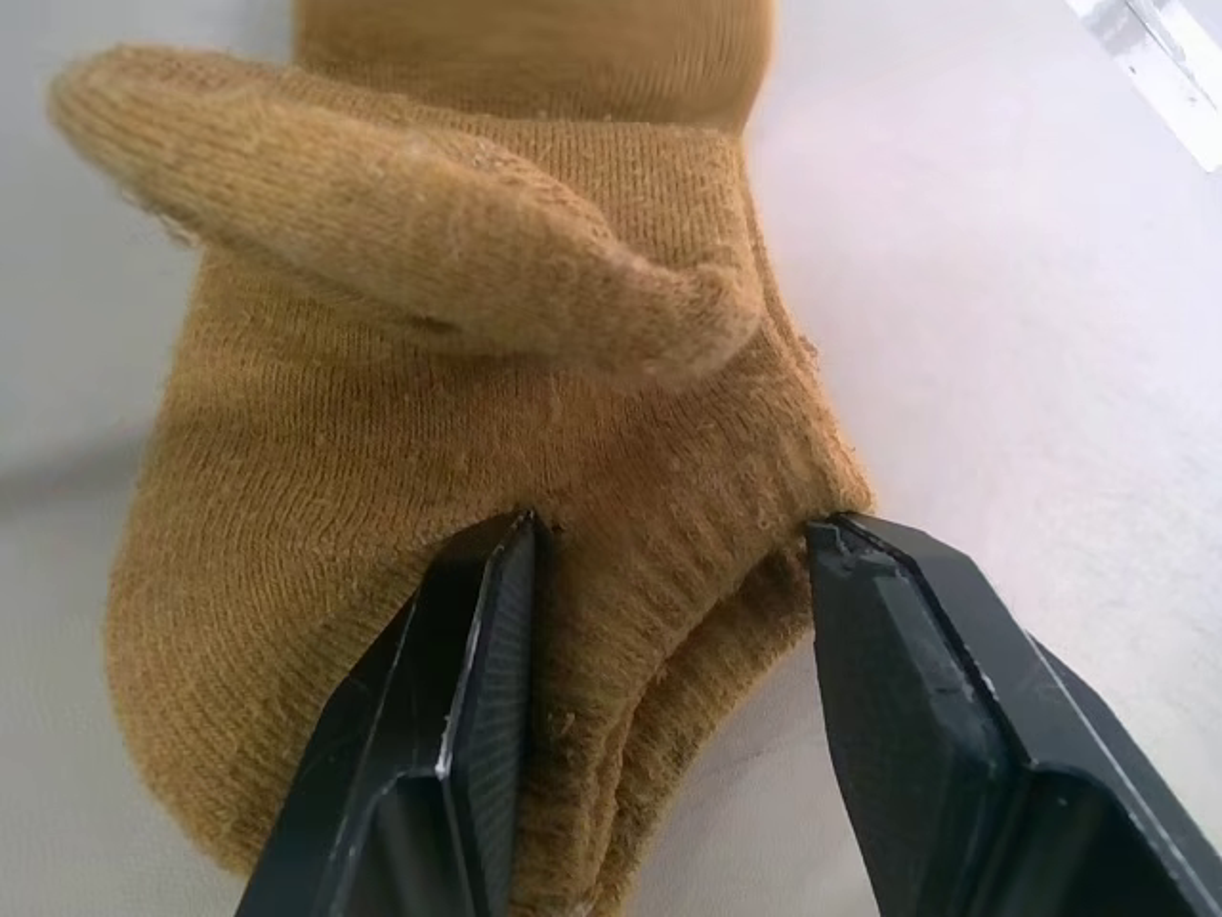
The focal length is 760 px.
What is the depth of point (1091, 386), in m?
0.147
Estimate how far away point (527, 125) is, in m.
0.106
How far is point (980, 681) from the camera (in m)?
0.062
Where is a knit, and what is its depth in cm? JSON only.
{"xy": [485, 295], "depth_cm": 8.0}
